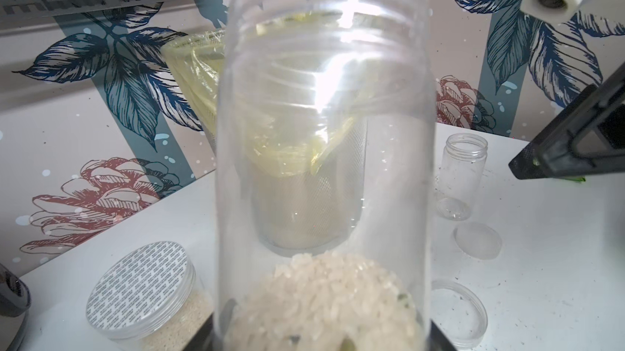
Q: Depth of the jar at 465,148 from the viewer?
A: The range from the camera to the jar at 465,148 is 347 millimetres.
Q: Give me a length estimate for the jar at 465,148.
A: The estimated length of the jar at 465,148 is 130 millimetres.
